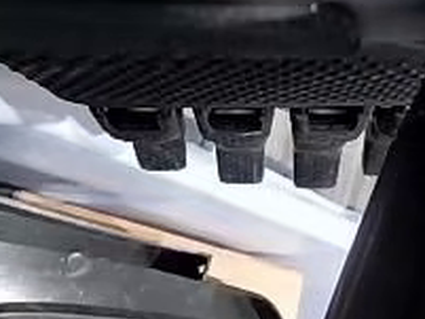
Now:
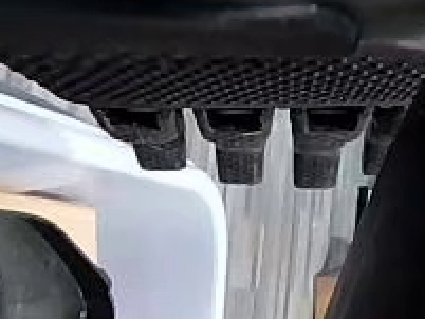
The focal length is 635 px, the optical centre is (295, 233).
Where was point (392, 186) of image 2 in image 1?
on the gripper
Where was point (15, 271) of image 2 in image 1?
out of view
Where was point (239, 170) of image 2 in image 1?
on the gripper
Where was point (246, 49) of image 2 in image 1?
on the gripper
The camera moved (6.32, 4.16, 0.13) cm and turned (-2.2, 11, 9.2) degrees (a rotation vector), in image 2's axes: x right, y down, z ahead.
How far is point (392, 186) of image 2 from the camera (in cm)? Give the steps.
In image 1: it moves with the camera, so can't triangulate
Estimated depth ~ 6.3 cm
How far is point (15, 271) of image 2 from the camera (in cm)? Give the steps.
In image 1: out of view, so can't triangulate
Estimated depth ~ 38.6 cm
